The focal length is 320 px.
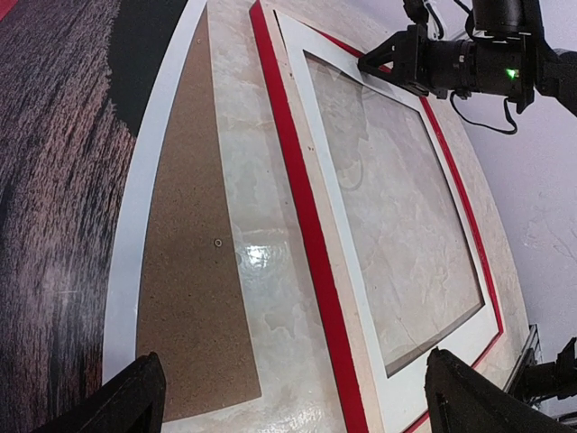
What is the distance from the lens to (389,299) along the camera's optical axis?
261 mm

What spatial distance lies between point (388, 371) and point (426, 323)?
8.0 centimetres

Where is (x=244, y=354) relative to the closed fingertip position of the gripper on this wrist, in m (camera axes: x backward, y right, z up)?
(-0.068, -0.026, -0.024)

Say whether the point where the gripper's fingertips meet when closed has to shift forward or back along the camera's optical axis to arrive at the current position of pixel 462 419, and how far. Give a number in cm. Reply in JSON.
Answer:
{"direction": "back", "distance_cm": 2.6}

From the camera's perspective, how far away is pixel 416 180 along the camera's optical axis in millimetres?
369

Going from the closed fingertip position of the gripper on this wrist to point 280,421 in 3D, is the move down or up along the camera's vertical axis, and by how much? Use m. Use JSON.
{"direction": "down", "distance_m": 0.071}

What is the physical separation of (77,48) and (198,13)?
121mm

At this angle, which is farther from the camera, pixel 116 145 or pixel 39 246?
pixel 116 145

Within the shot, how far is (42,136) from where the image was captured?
0.133 meters

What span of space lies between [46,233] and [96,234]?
0.086 feet

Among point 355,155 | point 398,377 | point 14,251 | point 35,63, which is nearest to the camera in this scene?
point 14,251

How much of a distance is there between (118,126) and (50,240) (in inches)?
3.06

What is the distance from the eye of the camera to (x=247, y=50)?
0.265 m

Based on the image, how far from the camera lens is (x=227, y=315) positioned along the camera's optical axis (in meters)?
0.166

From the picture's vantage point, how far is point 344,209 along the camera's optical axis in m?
0.263

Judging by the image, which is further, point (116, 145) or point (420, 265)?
point (420, 265)

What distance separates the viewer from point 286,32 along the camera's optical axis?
293mm

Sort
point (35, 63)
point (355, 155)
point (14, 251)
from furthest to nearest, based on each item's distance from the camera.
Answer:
point (355, 155)
point (35, 63)
point (14, 251)

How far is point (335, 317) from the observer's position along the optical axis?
0.658 feet

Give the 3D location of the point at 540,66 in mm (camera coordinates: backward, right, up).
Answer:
(-205, 231, 139)

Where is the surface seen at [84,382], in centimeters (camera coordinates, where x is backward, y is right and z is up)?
(-10.9, -9.2, -7.4)

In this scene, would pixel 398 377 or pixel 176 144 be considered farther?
pixel 398 377

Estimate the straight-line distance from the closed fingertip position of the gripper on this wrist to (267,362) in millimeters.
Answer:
88

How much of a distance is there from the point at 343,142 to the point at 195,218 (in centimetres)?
18.0

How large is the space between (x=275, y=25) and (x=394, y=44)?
137 mm

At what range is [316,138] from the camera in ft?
0.869

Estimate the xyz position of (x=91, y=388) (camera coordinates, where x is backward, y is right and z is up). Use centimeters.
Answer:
(-11.0, -8.9, -7.7)
